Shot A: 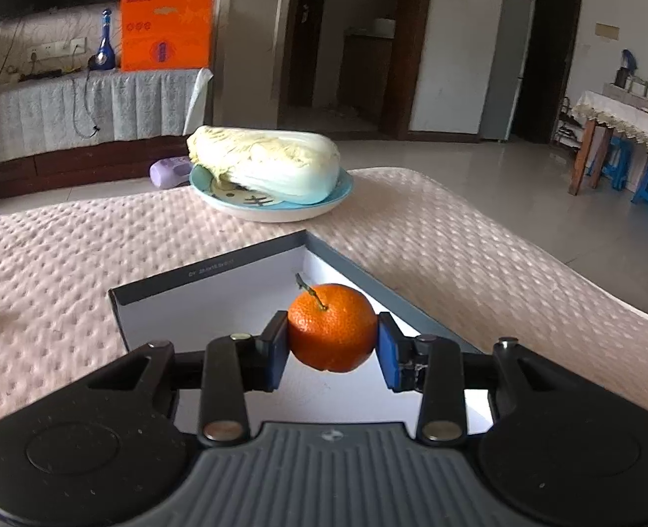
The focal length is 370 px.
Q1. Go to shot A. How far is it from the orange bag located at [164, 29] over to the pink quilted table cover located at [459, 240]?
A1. 1497 mm

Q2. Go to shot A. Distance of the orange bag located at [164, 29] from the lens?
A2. 1222 mm

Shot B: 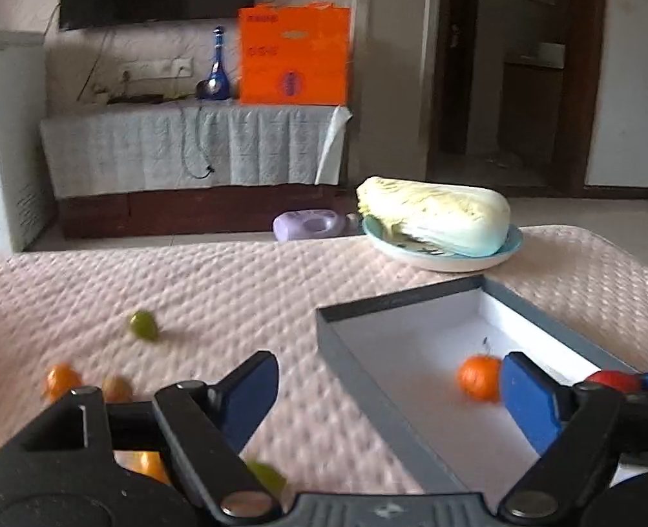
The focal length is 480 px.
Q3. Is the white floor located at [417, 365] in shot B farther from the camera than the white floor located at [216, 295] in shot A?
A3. Yes

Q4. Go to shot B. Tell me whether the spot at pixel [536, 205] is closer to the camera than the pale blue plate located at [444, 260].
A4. No

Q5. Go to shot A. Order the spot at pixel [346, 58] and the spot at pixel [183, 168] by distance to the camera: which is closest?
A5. The spot at pixel [183, 168]

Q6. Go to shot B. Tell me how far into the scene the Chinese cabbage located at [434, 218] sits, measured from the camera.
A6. 562 mm

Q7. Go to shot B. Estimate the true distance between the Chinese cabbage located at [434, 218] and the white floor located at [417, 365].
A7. 237 mm

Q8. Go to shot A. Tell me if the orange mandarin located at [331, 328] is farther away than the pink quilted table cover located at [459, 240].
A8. No

